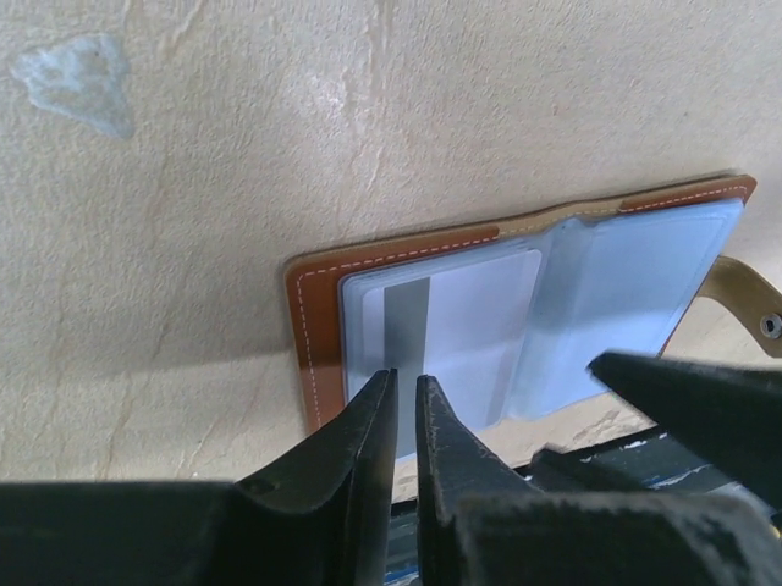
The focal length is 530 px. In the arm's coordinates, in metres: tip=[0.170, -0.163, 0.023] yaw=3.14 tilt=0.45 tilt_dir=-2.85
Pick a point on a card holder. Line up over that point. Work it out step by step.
Card holder: pixel (485, 241)
Spot straight below the gripper: (392, 357)
Offset right in the image ≈ 0.029 m
Offset up in the image ≈ 0.033 m
Image right, in the arm's axes = (cos(yaw), sin(yaw)) = (cos(3.14), sin(3.14)) = (-1.000, 0.002)
Image up, in the arm's axes = (-sin(yaw), cos(yaw)) = (-0.002, -1.000)
Move = offset right · image right + offset up · image up = 0.029 · (-1.000, 0.002) + 0.033 · (-0.002, -1.000) = (-0.029, -0.033) m
Goal = tip + move = (0.170, -0.163) + (-0.029, -0.033) = (0.141, -0.196) m
Length of the move = √((-0.029)² + (-0.033)²) = 0.044 m
Lined up before moving (within 0.02 m)? 0.044 ≥ 0.02, so no
